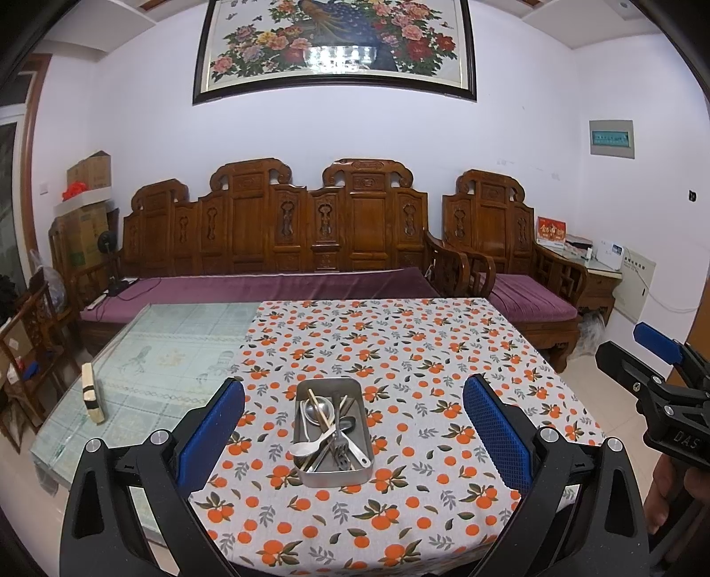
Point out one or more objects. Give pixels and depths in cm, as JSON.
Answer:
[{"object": "rectangular metal tray", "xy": [310, 477], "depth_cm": 33.6}, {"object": "orange-print tablecloth", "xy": [422, 355], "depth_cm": 67.5}, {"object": "carved wooden sofa", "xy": [310, 239], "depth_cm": 152.0}]

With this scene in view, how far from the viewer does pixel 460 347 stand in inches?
27.69

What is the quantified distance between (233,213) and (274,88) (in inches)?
32.29

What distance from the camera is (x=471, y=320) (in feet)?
2.752

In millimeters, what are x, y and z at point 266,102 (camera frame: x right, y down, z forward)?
(-527, -1195, 1248)

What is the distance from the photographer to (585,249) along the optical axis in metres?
1.480

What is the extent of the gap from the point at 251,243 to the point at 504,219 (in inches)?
62.81

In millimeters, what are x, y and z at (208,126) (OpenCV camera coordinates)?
(-915, -1105, 1270)

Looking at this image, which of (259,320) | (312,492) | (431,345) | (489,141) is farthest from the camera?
(489,141)

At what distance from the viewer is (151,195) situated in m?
1.379

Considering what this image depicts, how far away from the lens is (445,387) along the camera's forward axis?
565 mm

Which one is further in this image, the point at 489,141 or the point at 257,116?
the point at 489,141

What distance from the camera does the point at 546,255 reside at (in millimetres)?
1406

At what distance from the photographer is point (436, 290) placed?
4.336 feet

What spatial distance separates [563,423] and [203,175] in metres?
2.026

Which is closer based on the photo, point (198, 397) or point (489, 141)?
point (198, 397)

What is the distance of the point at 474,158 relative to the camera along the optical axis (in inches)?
56.54

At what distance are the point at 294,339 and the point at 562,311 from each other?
4.165 ft
